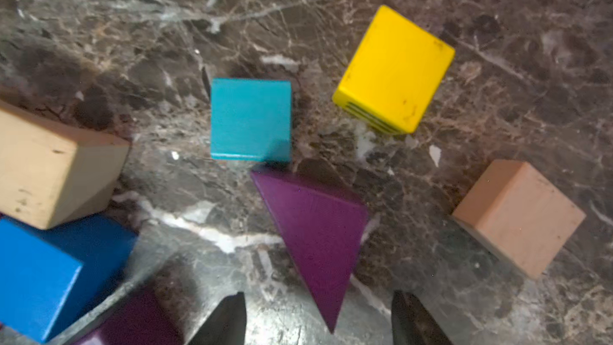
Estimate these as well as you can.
In a copy of this image mirrored left-to-right, is the yellow cube seen at column 401, row 60 to the left or right of the teal cube seen at column 251, row 106?
Left.

Someone behind the camera is looking at the yellow cube seen at column 401, row 60. Which way should they turn their head to see the teal cube seen at column 251, row 106, left or right?
Left.

